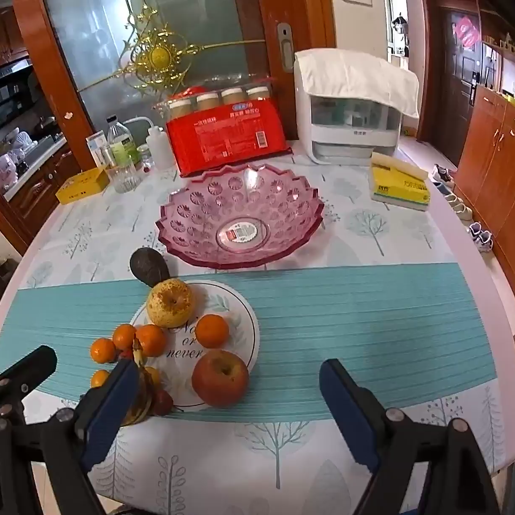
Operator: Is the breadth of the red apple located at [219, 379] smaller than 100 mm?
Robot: yes
